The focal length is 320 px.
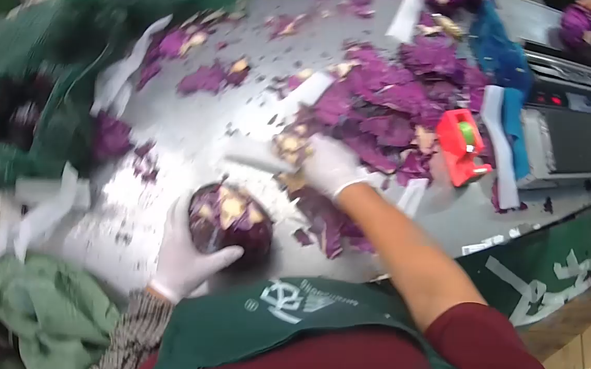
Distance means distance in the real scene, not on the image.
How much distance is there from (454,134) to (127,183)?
62.0 cm

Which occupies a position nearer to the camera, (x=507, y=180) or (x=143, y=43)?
(x=507, y=180)

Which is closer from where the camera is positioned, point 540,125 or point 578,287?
point 540,125

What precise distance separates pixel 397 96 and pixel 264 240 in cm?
37.1

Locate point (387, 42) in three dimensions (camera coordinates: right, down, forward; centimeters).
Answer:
(20.6, -32.1, 64.8)

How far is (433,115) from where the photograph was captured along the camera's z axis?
56.6cm

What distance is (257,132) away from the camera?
1.910 feet

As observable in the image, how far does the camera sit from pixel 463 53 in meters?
0.641

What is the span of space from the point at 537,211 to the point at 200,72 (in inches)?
30.68

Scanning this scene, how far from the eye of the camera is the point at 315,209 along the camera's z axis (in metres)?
0.530

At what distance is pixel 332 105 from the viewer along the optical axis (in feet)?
1.900

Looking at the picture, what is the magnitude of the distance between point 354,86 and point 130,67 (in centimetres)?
49.8

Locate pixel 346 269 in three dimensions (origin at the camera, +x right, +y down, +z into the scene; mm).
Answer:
(82, 140, 501)

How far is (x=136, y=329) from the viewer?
32.6 centimetres

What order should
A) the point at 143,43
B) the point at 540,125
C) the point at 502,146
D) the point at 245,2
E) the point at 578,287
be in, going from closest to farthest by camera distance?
the point at 540,125 < the point at 502,146 < the point at 143,43 < the point at 245,2 < the point at 578,287

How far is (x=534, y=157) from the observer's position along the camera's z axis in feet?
1.544

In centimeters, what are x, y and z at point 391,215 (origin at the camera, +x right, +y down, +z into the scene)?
(11.4, 3.9, 37.0)

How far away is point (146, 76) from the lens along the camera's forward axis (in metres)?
0.620

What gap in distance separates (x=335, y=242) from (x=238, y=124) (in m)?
0.282

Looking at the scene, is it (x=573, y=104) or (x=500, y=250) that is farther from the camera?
(x=500, y=250)

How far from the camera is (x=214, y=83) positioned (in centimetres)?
61.3

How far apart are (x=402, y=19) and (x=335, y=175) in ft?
1.582

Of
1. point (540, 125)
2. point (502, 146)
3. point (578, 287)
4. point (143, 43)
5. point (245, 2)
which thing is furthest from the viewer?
point (578, 287)
